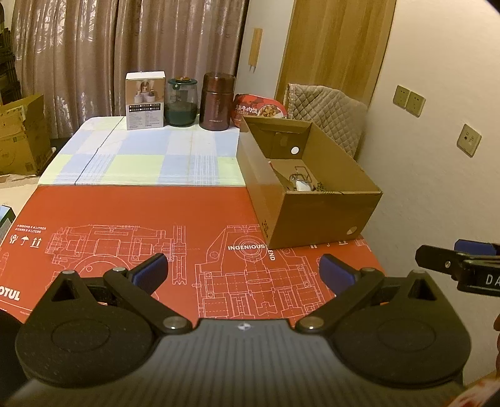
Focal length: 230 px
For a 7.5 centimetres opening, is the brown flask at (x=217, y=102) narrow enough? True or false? False.
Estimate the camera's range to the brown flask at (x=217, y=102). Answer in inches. Approx. 28.8 inches.
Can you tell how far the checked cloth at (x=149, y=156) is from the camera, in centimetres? Approx. 60.1 centimetres.
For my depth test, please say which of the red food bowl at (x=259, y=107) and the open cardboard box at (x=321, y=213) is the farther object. The red food bowl.
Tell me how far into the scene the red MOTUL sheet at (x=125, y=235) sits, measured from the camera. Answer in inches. Approx. 15.2 inches.
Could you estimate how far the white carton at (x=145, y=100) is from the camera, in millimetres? Approx. 667 millimetres.
